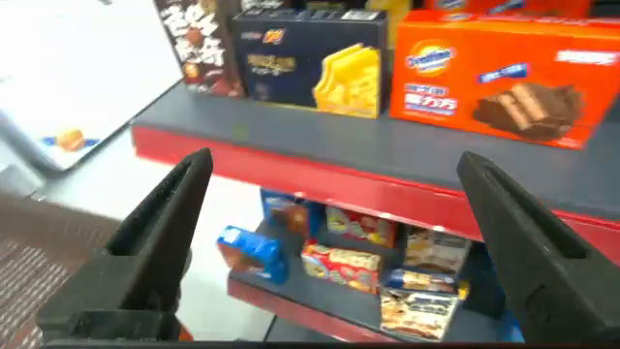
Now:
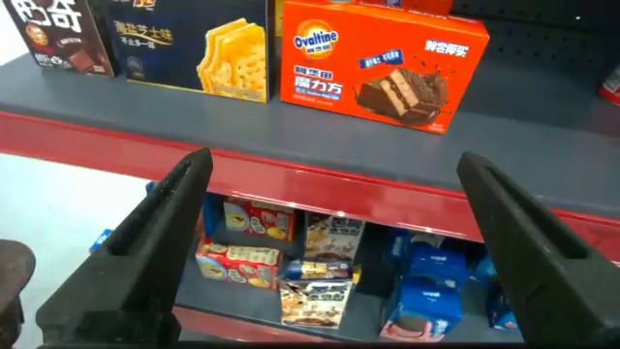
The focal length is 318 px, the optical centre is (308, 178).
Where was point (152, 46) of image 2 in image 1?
[276, 73]
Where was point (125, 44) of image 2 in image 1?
[254, 73]
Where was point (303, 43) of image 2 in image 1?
[415, 62]
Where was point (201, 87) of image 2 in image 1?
[316, 106]
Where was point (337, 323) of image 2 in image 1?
[439, 337]
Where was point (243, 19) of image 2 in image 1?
[358, 45]
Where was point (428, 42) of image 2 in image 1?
[560, 52]
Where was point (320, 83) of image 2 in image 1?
[431, 100]
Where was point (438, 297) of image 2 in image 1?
hidden
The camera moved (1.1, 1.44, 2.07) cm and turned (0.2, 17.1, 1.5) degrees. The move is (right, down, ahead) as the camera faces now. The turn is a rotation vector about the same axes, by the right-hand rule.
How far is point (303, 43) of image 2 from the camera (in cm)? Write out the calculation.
In image 1: (415, 62)
Lens distortion: small
Without the rotation = (415, 62) rotated by (-0.2, -17.1, -1.5) degrees = (313, 68)
Parallax in y = 68 - 43 = 25 px
Pixels from centre = 68 - 178 = -110 px
Depth = (focal length * move down - pixels from centre * move ahead) / parallax = (318 * 1.44 - (-110) * 2.07) / 25 = (457.92 - (-227.7)) / 25 = 685.62 / 25 = 27.4 cm
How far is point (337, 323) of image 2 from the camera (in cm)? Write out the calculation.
In image 1: (439, 337)
Lens distortion: small
Without the rotation = (439, 337) rotated by (-0.2, -17.1, -1.5) degrees = (341, 325)
Parallax in x = 341 - 337 = 4 px, too small to triangulate
Estimated depth: about 55.0 cm
